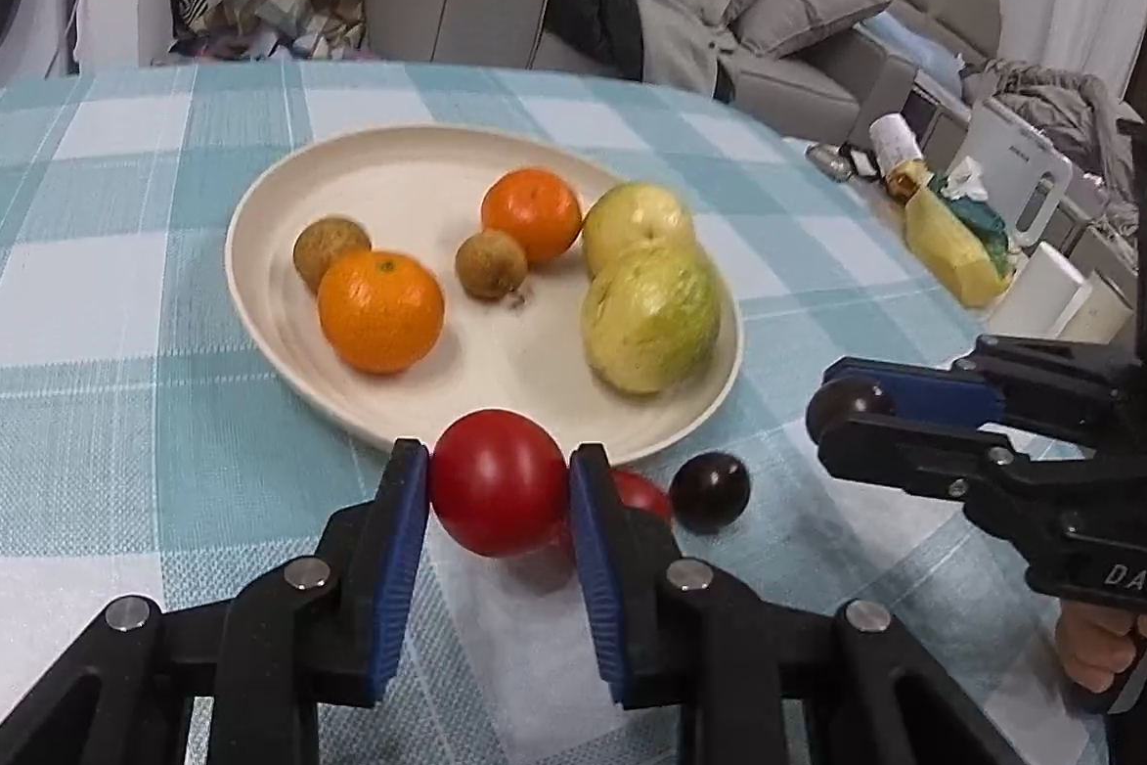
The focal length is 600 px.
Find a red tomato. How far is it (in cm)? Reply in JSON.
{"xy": [498, 498], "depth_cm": 11.3}
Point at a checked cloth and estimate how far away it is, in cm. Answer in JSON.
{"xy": [26, 327], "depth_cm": 17.2}
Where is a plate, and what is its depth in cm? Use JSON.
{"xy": [515, 376], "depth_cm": 20.8}
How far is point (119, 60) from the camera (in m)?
0.91
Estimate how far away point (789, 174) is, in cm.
43.8
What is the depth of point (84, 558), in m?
0.12
